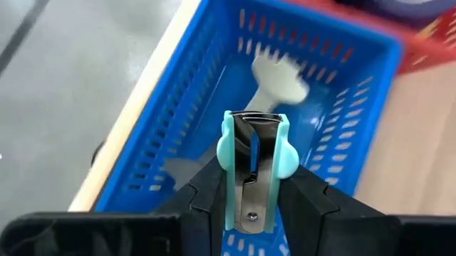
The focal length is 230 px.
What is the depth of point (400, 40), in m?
0.122
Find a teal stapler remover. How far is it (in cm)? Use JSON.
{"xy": [257, 155], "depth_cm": 8.8}
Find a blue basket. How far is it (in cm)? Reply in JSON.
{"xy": [347, 56], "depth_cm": 14.2}
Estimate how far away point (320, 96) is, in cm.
17.5
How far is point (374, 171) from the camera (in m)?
0.165
